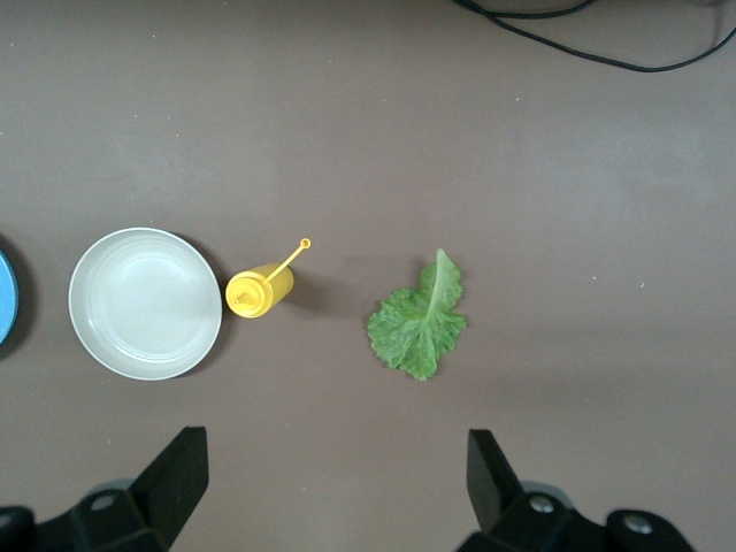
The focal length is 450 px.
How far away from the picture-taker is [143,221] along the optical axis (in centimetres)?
57.7

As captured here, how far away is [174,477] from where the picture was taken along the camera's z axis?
0.408 ft

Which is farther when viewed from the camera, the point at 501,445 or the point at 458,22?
the point at 501,445

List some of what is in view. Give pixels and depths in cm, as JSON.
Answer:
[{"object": "lettuce", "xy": [420, 323], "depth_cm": 56.8}]

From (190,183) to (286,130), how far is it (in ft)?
0.466

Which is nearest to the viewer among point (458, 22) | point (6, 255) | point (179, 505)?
point (179, 505)

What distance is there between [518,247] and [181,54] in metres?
0.492

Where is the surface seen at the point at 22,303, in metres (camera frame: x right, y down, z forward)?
(-0.467, 0.034, 0.591)

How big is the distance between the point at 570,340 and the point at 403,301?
9.09 inches

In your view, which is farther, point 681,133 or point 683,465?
point 683,465

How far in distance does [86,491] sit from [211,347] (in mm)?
280

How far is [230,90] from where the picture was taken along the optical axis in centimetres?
55.7

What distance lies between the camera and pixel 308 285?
0.585 metres

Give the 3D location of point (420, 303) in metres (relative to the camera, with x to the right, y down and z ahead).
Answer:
(0.063, 0.032, 0.572)

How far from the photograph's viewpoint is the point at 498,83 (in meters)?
0.553

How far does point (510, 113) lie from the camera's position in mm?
557

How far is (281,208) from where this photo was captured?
22.58 inches

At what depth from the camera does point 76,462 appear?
61.6 cm
